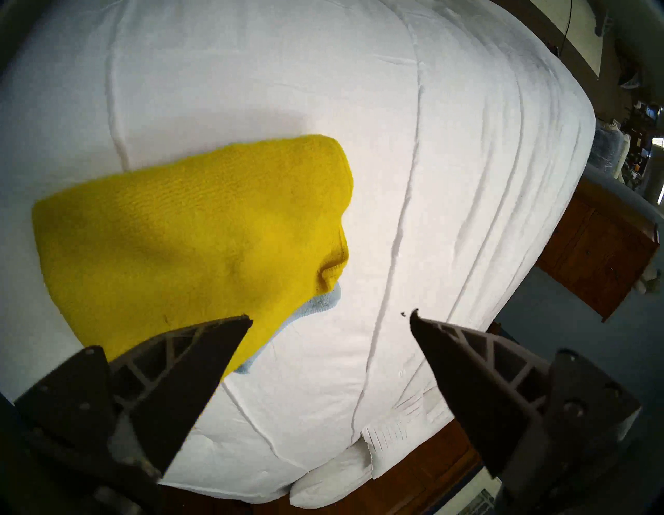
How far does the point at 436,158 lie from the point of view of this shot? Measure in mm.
240
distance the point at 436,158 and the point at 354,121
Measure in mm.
109
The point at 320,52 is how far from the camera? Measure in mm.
148
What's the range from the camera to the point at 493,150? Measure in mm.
292
